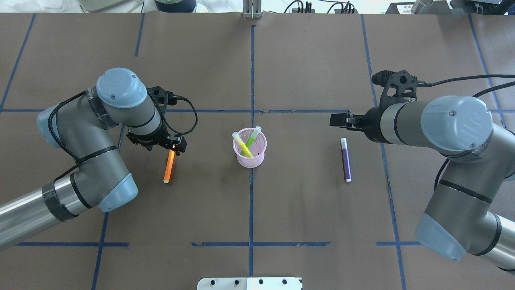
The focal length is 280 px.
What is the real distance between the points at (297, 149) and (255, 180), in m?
0.159
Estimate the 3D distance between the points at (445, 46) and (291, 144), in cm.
66.9
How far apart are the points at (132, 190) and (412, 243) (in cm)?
71.9
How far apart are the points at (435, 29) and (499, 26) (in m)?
0.238
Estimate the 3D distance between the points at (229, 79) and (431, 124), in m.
0.666
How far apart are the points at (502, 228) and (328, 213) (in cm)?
41.1
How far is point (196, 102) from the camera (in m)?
0.902
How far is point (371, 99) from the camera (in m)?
0.918
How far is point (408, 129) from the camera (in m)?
0.443
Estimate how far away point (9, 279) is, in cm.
71.3
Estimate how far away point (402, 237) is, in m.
0.764
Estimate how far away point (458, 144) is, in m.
0.376
